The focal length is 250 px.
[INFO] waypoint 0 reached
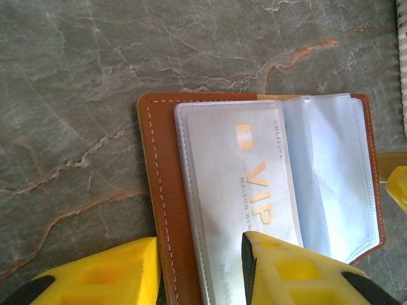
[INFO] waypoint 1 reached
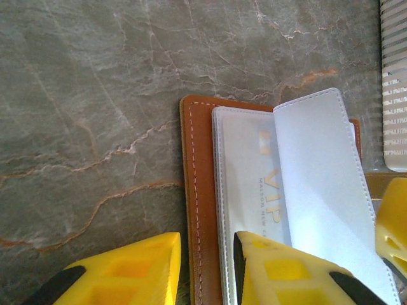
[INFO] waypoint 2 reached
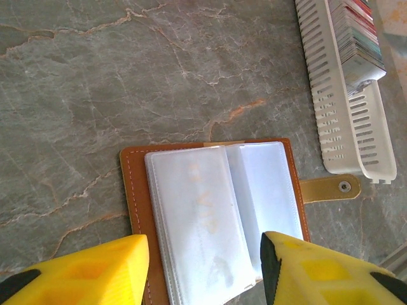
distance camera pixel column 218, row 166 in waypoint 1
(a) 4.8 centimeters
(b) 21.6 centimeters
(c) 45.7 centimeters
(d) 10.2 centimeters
d
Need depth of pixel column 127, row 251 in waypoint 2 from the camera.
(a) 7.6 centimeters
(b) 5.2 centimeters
a
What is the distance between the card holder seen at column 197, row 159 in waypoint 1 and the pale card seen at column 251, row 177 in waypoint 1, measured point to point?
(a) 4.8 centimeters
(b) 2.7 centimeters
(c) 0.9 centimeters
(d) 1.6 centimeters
b
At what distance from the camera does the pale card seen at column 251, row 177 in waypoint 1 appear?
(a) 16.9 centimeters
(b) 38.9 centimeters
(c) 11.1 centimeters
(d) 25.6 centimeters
c
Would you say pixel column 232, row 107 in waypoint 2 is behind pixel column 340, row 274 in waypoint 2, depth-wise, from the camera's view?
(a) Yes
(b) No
a
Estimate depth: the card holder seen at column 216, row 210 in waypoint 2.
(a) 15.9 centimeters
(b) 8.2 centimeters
a
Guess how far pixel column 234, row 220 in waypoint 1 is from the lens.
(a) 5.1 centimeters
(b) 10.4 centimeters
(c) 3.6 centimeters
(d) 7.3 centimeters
b
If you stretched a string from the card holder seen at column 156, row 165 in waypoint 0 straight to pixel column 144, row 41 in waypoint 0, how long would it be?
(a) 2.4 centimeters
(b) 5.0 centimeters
b
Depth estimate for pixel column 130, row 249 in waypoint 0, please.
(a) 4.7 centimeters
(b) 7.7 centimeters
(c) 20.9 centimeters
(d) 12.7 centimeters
b
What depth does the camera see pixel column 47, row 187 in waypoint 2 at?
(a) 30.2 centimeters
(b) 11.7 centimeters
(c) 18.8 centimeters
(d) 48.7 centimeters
b
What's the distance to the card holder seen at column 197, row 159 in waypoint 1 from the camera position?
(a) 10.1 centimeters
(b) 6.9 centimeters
a
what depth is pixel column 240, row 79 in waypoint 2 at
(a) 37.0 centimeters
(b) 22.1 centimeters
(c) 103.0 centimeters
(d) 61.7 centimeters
b
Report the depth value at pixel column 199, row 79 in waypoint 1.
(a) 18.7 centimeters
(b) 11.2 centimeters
b
